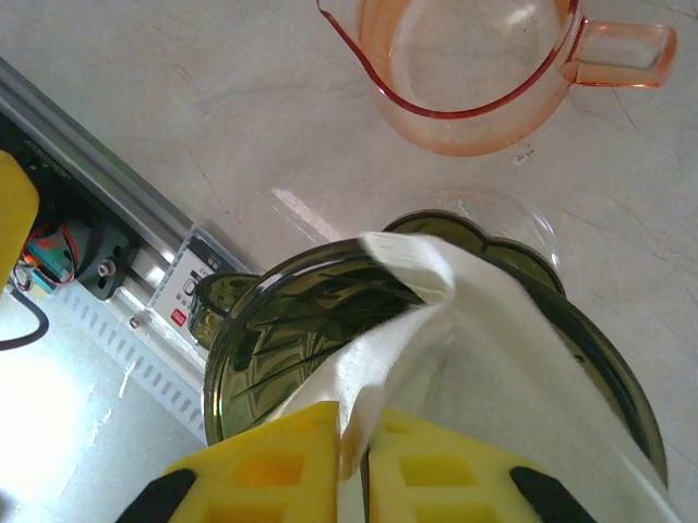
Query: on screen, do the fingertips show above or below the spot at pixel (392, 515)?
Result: above
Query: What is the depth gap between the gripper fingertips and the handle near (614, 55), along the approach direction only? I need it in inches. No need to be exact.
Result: 4
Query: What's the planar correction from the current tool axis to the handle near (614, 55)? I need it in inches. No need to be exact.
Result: right by 4, then up by 3
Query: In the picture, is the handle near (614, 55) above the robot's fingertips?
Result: yes
